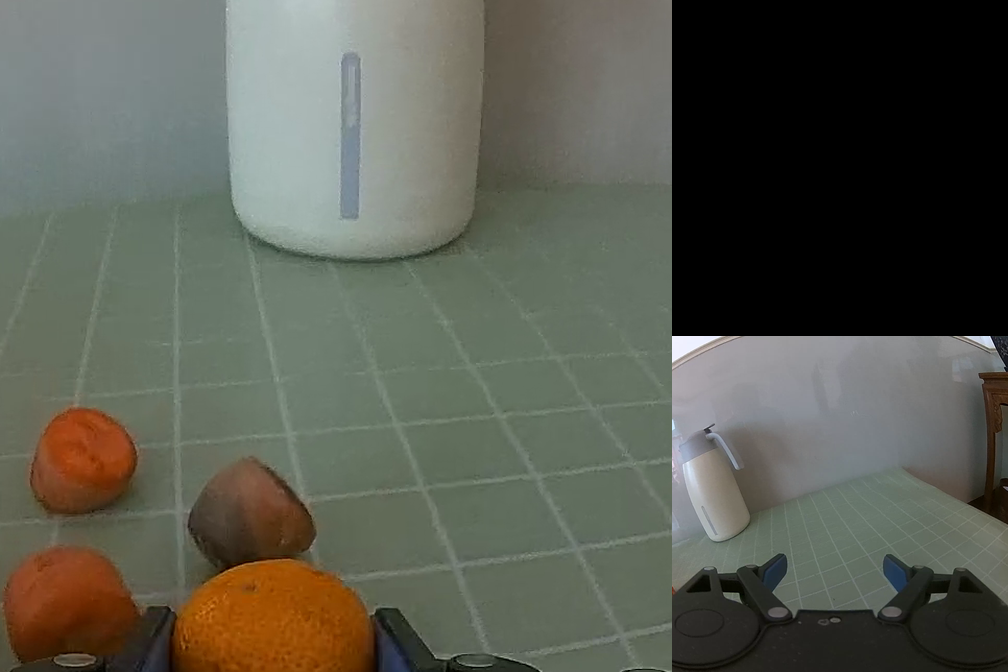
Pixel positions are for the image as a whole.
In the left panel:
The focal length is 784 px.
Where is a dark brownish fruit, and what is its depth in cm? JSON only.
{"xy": [251, 525], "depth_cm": 19.1}
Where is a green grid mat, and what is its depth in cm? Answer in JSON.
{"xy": [589, 471], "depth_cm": 24.3}
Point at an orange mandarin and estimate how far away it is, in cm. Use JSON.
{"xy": [271, 655], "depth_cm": 12.0}
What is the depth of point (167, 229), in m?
0.420
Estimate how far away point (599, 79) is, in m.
0.448
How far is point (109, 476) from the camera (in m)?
0.227
